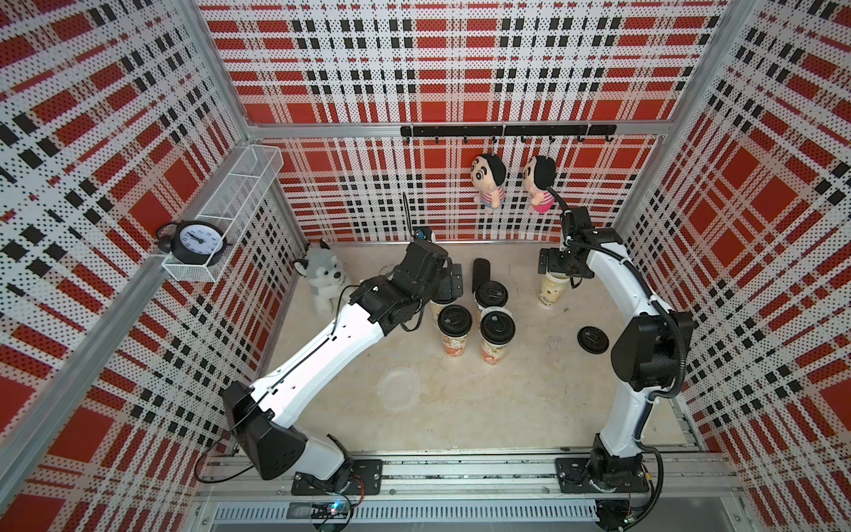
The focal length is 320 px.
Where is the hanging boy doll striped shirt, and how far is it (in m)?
(488, 174), 0.929 m
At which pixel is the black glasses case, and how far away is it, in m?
(482, 268), 1.137 m
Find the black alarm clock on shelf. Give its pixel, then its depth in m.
(201, 244), 0.652 m
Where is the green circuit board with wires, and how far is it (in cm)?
(336, 509), 70.4 cm
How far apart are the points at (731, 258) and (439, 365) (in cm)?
76.4
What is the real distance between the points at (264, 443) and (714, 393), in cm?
98.9
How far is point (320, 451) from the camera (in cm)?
56.1
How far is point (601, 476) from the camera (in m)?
0.674
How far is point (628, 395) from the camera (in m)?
0.565
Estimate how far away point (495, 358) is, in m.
0.871
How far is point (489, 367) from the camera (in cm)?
91.2
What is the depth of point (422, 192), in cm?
112.0
